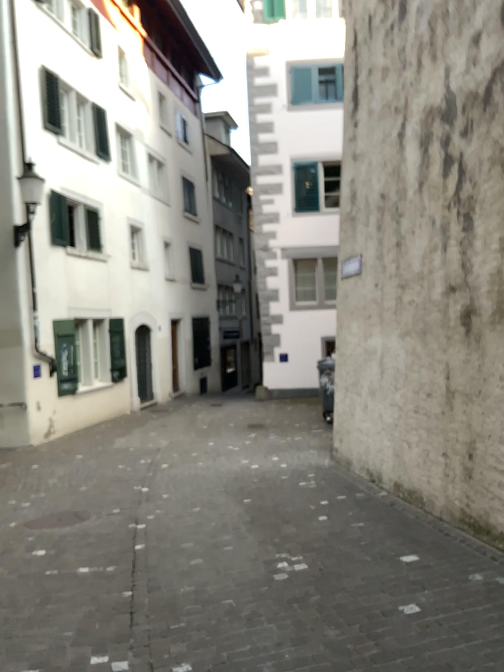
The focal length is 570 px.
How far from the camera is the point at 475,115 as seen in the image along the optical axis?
4191 mm

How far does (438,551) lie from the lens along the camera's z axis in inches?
159

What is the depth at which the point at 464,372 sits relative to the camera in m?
4.38

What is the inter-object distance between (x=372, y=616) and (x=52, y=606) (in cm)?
198

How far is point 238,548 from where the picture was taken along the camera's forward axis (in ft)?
14.6

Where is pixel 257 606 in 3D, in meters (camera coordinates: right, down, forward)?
(0.04, 1.64, 3.36)

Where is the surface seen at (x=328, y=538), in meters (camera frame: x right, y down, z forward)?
(0.61, 1.66, 4.50)

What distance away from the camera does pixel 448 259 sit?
14.8ft

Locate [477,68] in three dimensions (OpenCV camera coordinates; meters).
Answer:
(1.66, -1.91, 4.17)

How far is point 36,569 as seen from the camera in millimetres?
4344

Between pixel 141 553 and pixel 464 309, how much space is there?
3206 mm

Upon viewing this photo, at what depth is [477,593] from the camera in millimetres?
3299

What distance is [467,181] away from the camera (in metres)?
4.26

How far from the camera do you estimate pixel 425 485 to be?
486 cm

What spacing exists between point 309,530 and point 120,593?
5.49ft
